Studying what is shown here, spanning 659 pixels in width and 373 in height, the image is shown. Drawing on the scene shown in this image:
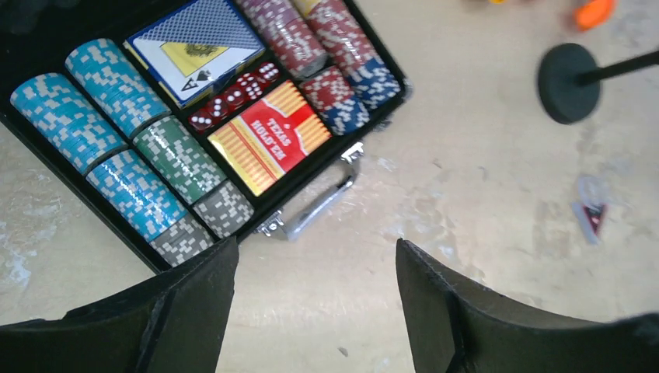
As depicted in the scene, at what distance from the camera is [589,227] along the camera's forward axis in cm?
47.5

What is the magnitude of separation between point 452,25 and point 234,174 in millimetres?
316

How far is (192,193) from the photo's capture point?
26.9 cm

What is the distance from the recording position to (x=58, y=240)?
0.910ft

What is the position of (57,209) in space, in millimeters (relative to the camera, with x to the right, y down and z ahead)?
(-232, 17, 277)

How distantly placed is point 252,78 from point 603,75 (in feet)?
1.41

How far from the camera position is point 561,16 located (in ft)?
1.51

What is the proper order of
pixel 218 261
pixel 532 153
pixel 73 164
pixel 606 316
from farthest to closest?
pixel 606 316, pixel 532 153, pixel 73 164, pixel 218 261

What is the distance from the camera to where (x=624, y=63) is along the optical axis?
39.2 cm

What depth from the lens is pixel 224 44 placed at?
0.29 m

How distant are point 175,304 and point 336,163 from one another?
0.908 feet

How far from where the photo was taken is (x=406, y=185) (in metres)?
0.38

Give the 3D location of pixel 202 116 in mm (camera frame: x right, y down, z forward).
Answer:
(-114, -62, 287)

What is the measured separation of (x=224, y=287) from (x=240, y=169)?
0.18 meters

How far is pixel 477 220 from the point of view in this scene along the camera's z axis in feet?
1.36

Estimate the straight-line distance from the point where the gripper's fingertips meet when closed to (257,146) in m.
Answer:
0.17

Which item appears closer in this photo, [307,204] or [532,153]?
[307,204]

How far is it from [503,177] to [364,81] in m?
0.24

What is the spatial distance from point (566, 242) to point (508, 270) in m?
0.11

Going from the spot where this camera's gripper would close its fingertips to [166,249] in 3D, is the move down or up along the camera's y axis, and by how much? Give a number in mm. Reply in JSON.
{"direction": "down", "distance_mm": 24}

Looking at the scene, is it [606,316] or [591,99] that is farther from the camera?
[606,316]

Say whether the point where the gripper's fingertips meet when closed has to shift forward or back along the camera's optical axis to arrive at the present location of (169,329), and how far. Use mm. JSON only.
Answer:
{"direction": "back", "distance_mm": 65}

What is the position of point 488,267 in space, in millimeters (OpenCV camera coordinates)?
(195, 99, 422)

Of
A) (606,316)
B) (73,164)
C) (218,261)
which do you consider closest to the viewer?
(218,261)

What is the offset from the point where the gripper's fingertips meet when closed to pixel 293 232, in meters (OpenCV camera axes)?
(-0.033, 0.018, 0.182)

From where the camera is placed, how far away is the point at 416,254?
118mm

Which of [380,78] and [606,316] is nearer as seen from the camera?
[380,78]
